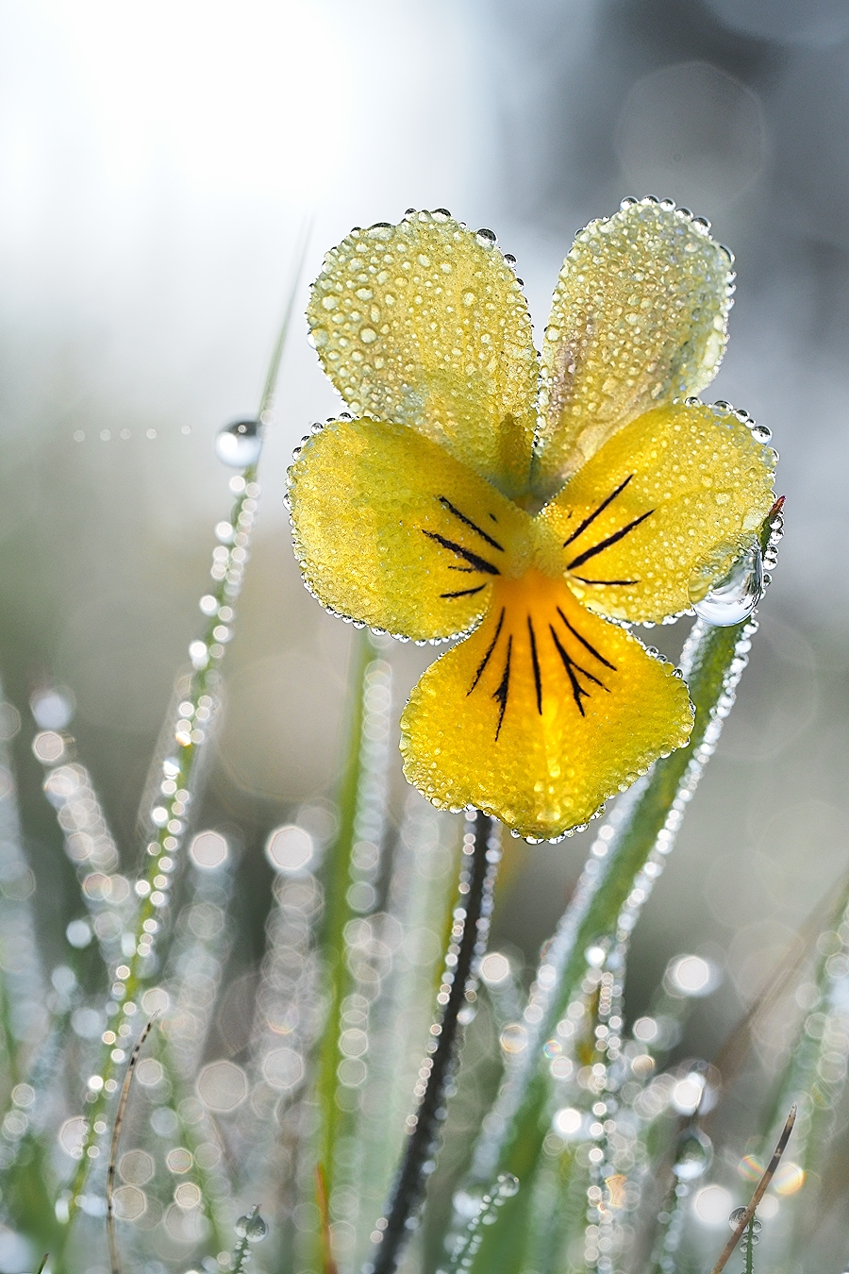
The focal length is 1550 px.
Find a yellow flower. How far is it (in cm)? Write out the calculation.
Position in the image: (528, 495)
Endpoints: (488, 231), (539, 837)
Span in the image = √((539 - 488)² + (837 - 231)²) = 608 px
Real span ≈ 2.1 cm
Distance from the camera = focal length · real span / span in the image = 1550 · 2.1 / 608 = 5.4 cm
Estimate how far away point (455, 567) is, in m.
0.055
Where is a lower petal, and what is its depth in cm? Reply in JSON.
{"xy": [541, 713], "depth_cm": 5.4}
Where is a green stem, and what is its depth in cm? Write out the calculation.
Position in the image: (181, 787)
Endpoints: (58, 1262), (303, 244)
Span in the image = √((303 - 58)² + (1262 - 244)²) = 1047 px
Real span ≈ 4.3 cm
Distance from the camera = focal length · real span / span in the image = 1550 · 4.3 / 1047 = 6.4 cm
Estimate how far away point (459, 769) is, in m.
0.053
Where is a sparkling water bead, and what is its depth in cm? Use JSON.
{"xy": [735, 592], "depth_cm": 5.4}
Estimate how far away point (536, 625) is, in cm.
5.6
